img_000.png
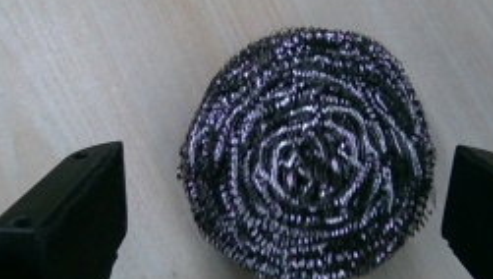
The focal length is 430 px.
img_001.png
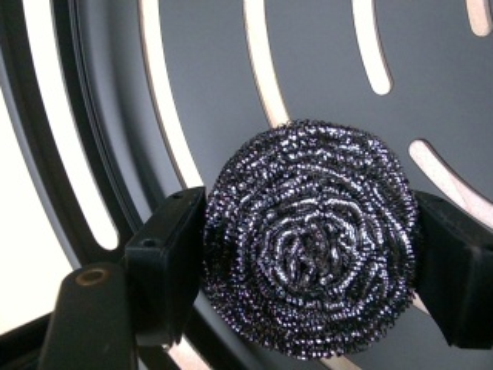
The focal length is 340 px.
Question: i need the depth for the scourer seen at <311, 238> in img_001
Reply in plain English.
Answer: Close to 2.5 inches.

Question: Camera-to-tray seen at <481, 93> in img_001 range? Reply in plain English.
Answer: I'd say 4.6 inches.

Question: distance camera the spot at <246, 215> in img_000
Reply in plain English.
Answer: Around 3.8 inches.

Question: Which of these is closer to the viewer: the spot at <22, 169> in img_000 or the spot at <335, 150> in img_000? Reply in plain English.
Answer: Closer: the spot at <335, 150> in img_000

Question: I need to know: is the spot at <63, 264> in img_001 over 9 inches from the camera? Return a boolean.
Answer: false

